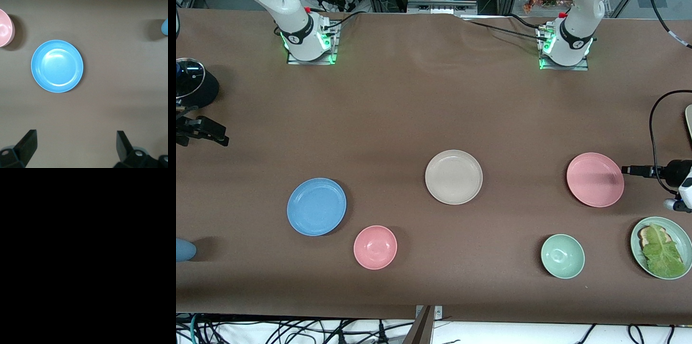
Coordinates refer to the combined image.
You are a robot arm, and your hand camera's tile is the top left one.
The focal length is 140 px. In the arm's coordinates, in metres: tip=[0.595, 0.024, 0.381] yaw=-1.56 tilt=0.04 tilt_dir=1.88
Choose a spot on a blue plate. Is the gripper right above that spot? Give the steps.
Blue plate: pixel (57, 65)
Going straight down, the gripper lands at: (87, 87)
Gap right in the picture ≈ -0.117 m
Gap up in the picture ≈ 0.085 m
Picture right, in the arm's axes = (cos(yaw), sin(yaw)) = (cos(-1.56), sin(-1.56)) = (0.011, -1.000)
Picture up, in the arm's axes = (-sin(yaw), cos(yaw)) = (1.000, 0.011)
Move = gap right × picture right + gap up × picture up = -0.117 × (0.011, -1.000) + 0.085 × (1.000, 0.011) = (0.084, 0.118) m
Target = tip + move = (0.595, 0.024) + (0.084, 0.118) = (0.679, 0.142) m
Length of the move = √(0.084² + 0.118²) = 0.145 m
Lined up (within 0.02 m)? 0.145 ≥ 0.02, so no
